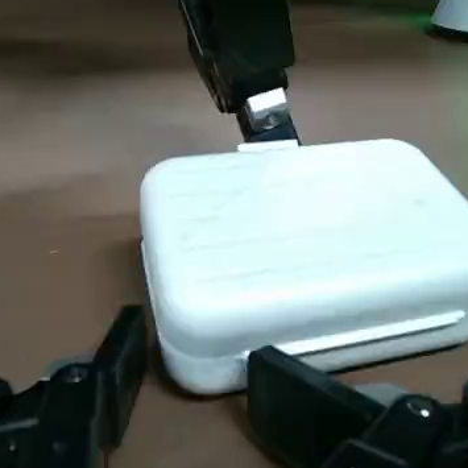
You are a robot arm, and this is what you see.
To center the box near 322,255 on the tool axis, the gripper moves 34 millimetres to the right and 28 millimetres up.
